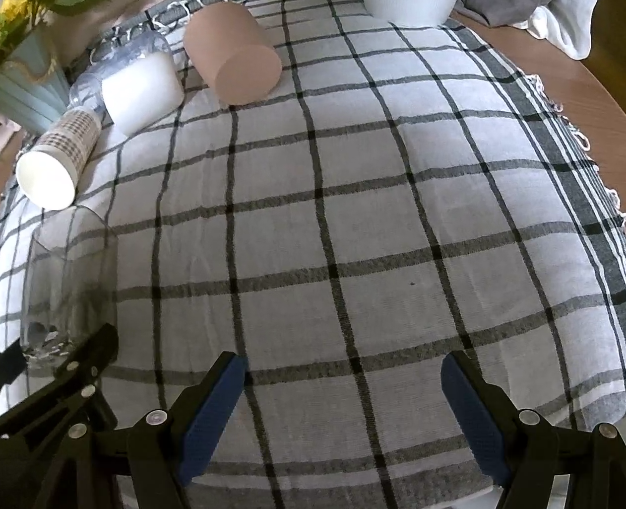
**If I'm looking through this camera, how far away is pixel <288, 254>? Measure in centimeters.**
17.6 cm.

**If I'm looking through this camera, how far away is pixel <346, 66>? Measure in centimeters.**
24.2 cm.

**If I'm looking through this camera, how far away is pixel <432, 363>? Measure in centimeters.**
14.2 cm.

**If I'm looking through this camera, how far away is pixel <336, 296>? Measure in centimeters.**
16.3 cm.

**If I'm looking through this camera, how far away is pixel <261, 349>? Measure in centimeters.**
15.7 cm.

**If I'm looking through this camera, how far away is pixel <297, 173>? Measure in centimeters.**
19.8 cm.

